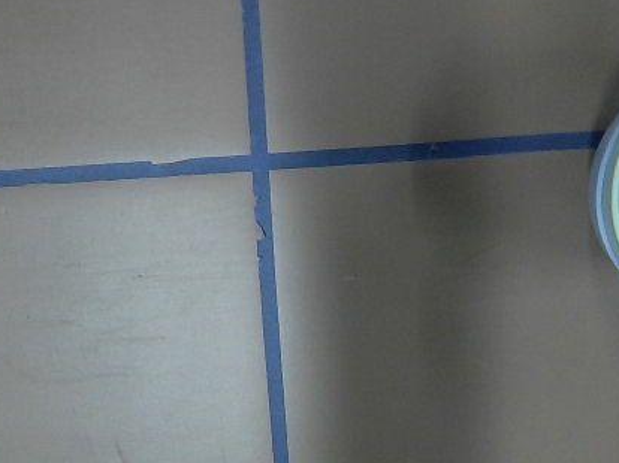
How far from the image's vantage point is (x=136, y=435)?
0.442 m

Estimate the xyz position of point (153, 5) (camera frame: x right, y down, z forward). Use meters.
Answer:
(-0.088, -0.128, 0.399)

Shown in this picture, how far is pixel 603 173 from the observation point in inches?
14.09

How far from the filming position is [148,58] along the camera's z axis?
40.4 centimetres

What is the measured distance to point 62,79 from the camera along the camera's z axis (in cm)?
40.6

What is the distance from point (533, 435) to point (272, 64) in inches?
11.11

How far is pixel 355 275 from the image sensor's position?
42.5cm

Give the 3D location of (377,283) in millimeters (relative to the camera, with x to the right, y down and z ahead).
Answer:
(42, 32, 425)

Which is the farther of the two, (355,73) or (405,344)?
(405,344)

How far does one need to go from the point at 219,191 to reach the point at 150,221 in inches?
1.81

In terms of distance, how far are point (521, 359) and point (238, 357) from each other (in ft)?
0.581

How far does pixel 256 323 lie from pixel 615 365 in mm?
226

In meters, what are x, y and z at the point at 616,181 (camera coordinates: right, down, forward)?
(0.149, -0.024, 0.342)

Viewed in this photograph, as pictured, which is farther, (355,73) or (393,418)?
(393,418)

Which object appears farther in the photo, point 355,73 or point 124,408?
point 124,408

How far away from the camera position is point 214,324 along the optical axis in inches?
16.92

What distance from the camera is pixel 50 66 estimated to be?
0.405 meters

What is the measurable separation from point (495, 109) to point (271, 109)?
0.130m

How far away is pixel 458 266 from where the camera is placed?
16.66 inches

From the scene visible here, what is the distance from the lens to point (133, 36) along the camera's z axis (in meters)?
0.402

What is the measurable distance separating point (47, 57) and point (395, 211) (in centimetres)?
22.2
